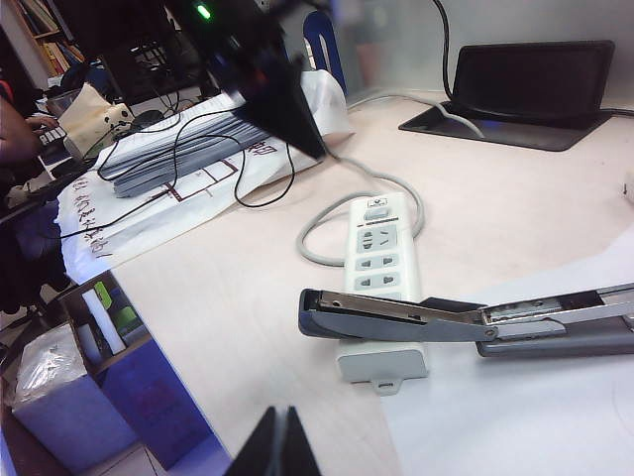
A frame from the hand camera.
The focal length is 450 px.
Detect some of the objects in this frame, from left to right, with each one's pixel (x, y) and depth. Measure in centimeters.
computer keyboard: [48, 137]; 141.8 cm
white box: [56, 400]; 113.8 cm
white paper sheet: [90, 201]; 71.4 cm
stack of paper: [200, 136]; 70.4 cm
white power strip: [380, 261]; 35.7 cm
white paper sheet: [473, 415]; 26.9 cm

